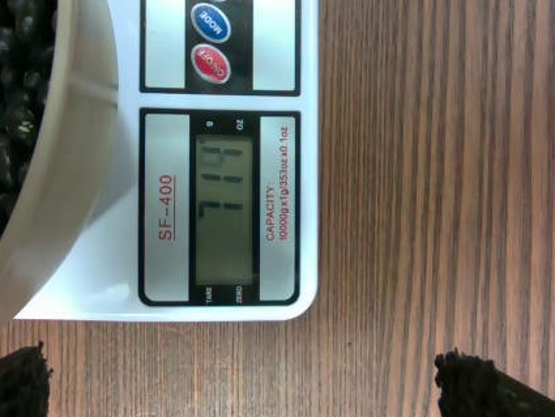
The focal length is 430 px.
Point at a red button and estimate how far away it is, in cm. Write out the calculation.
Pixel: (210, 64)
Edge pixels: (194, 48), (227, 80)
Size in the image = √((227 − 194)² + (80 − 48)²) = 46 px
True size ≈ 1.6 cm
Distance from the camera = focal length × true size / size in the image = 430 × 1.6 / 46 = 15.0 cm
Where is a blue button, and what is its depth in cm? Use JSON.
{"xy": [210, 24], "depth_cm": 14.8}
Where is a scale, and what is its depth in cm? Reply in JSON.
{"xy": [193, 252], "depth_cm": 14.7}
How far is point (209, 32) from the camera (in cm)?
14.8
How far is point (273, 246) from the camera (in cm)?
14.9
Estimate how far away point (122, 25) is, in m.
0.14
